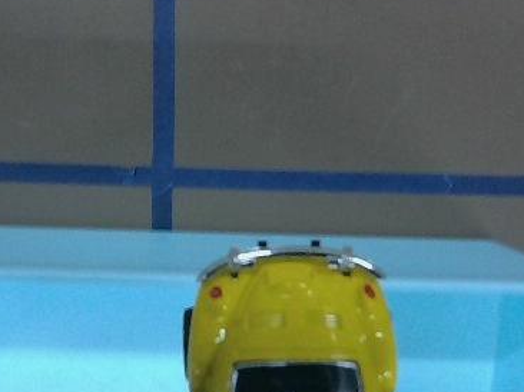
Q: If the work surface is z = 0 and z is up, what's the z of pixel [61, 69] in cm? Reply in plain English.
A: Its height is 0.0 centimeters.
